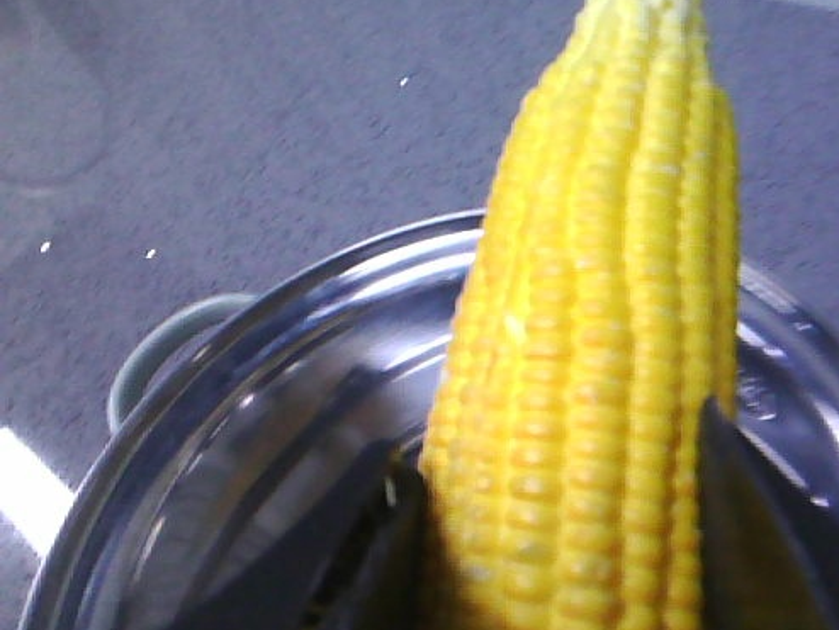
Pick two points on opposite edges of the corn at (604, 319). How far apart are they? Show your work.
Physical size ≈ 3.8 cm
Opposite edges: (459, 305), (734, 332)
Size in pixels = √((734 − 459)² + (332 − 305)²) = 276 px
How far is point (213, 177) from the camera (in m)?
0.568
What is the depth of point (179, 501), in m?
0.255
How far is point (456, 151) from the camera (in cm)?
52.8
